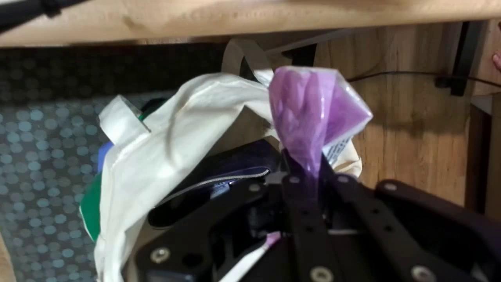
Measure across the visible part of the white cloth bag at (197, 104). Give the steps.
True size ≈ 26.3 cm
Edges: (99, 209), (256, 43)
Size in the image = √((256 - 99)² + (209 - 43)²) = 228 px
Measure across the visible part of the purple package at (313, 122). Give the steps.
True size ≈ 4.5 cm
Edges: (281, 141), (359, 96)
Size in the image = √((359 - 281)² + (141 - 96)²) = 90 px
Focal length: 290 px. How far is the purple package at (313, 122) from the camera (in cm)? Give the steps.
Distance = focal length × true size / size in the image = 290 × 4.5 / 90 = 14.5 cm
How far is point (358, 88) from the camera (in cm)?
108.8
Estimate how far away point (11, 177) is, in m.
0.367
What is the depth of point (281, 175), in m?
0.135
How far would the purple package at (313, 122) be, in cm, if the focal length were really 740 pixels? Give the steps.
Distance = focal length × true size / size in the image = 740 × 4.5 / 90 = 37.0 cm
